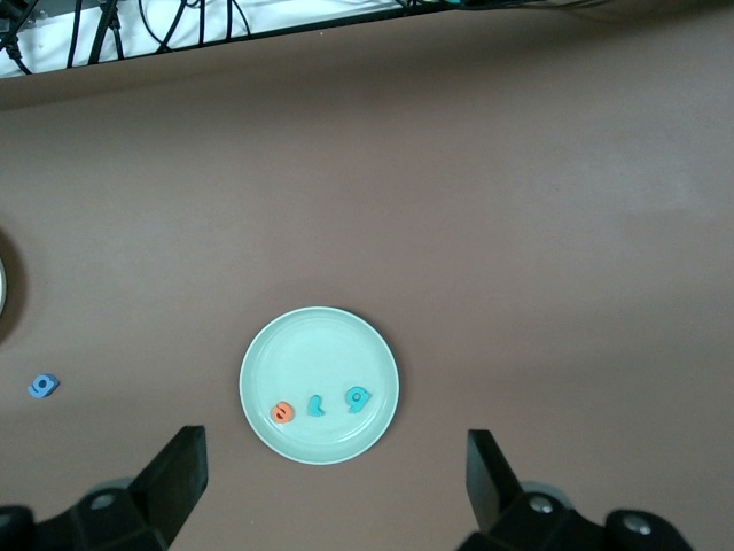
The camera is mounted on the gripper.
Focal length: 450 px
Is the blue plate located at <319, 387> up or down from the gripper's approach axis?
Down.

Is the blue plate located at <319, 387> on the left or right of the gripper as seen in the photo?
Left.

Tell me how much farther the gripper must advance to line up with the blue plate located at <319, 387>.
Roughly 0.396 m.

